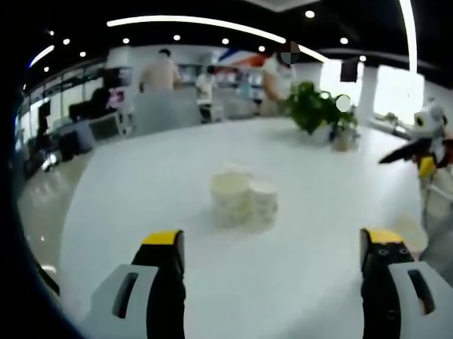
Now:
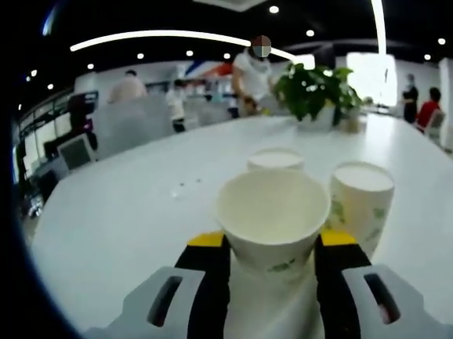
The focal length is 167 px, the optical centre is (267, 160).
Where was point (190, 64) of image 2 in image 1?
[224, 51]
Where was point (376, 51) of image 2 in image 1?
[407, 68]
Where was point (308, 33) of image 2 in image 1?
[342, 40]
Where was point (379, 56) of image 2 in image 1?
[410, 74]
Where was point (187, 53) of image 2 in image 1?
[223, 41]
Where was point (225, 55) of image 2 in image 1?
[260, 48]
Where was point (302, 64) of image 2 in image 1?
[311, 84]
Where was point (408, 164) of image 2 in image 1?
[366, 187]
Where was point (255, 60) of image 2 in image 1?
[281, 66]
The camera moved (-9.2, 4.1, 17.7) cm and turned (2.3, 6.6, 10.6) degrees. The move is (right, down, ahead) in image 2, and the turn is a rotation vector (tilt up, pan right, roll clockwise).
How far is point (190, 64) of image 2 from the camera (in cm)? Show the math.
In image 1: (224, 51)
Lens distortion: too large to triangulate
Estimated depth ≈ 423.6 cm
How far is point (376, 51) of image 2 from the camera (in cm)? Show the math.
In image 1: (407, 68)
Lens distortion: too large to triangulate
Estimated depth ≈ 351.6 cm
